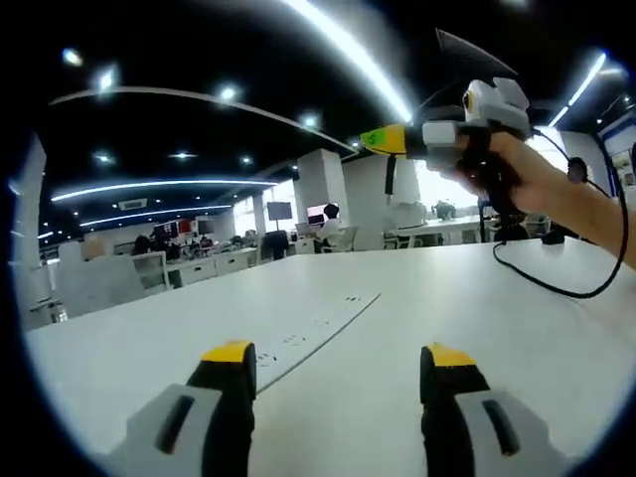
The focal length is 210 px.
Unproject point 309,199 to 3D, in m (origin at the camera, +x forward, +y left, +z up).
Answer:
(4.309, 0.477, 0.963)

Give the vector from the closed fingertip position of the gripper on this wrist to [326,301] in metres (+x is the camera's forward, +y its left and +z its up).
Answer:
(0.200, 0.007, -0.039)

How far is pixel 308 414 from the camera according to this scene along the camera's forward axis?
0.341ft

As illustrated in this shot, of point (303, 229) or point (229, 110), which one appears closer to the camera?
point (229, 110)

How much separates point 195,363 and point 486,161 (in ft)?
1.169

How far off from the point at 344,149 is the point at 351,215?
1.775 m

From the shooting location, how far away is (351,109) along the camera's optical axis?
299.1 cm

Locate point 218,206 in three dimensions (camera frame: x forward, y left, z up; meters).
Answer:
(5.534, 3.410, 1.167)

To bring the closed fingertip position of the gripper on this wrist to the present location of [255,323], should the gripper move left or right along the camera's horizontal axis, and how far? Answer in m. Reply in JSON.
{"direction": "left", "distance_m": 0.104}

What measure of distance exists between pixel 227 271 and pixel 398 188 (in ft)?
13.809

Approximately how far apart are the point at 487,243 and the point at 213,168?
5.191m

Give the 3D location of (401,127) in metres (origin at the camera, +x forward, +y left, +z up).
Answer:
(0.171, -0.067, 0.113)

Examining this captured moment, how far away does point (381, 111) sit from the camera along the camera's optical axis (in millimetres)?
3108

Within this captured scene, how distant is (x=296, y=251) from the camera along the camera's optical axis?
2.837m

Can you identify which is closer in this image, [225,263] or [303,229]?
[225,263]

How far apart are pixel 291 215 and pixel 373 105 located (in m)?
2.569

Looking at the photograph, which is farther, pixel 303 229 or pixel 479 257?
pixel 303 229

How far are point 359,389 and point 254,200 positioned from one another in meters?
6.282

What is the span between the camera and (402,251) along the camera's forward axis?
68.4 cm

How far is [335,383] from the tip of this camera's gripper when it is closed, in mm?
57

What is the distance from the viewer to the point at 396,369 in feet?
0.460

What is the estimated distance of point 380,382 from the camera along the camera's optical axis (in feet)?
0.424

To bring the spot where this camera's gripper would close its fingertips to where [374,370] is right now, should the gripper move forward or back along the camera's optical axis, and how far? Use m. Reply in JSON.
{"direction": "forward", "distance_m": 0.021}

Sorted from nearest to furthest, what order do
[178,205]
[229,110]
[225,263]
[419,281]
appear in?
[419,281], [225,263], [229,110], [178,205]

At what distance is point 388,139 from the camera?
18.1 cm

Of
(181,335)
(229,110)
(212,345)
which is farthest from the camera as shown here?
(229,110)

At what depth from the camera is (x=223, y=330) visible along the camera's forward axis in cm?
24.5
